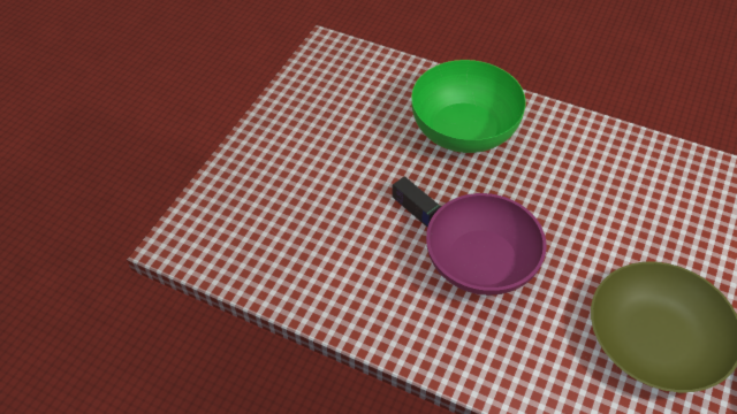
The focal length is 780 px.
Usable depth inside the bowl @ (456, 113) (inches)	2.2
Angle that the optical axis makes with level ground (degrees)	52
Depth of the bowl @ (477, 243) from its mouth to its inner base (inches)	1.5
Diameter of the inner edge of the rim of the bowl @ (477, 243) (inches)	5.5
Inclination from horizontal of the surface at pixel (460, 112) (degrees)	0
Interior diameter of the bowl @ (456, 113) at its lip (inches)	6.2
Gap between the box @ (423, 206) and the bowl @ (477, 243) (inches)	0.4
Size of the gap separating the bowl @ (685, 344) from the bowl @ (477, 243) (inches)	2.8
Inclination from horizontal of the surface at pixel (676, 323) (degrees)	0
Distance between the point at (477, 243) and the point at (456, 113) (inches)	9.2
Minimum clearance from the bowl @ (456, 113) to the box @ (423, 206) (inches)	2.7
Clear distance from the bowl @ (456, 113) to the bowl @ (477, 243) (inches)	3.0
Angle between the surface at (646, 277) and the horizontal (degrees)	44
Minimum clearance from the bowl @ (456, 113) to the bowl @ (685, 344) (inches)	9.2
